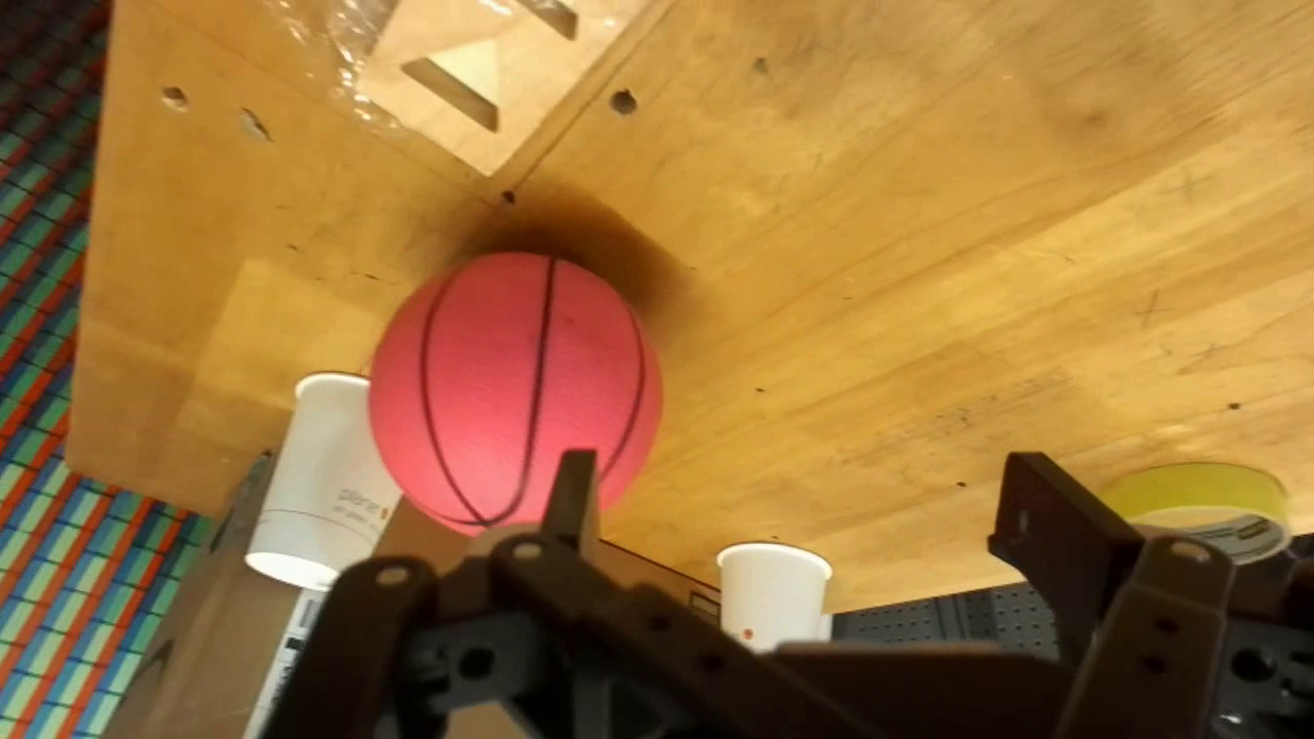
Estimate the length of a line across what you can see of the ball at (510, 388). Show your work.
Physical span ≈ 10.7 cm
Edge pixels: (370, 418), (655, 358)
Span in the image = sqrt((655 - 370)^2 + (418 - 358)^2) = 291 px
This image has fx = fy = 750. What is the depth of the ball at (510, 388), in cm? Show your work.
Distance from the camera = focal length * physical span / span in the image = 750 * 10.7 / 291 = 27.6 cm
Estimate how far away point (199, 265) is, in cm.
37.8
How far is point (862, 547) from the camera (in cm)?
53.5
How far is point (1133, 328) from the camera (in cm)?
30.8
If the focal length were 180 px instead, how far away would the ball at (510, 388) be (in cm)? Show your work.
Distance from the camera = focal length * physical span / span in the image = 180 * 10.7 / 291 = 6.6 cm
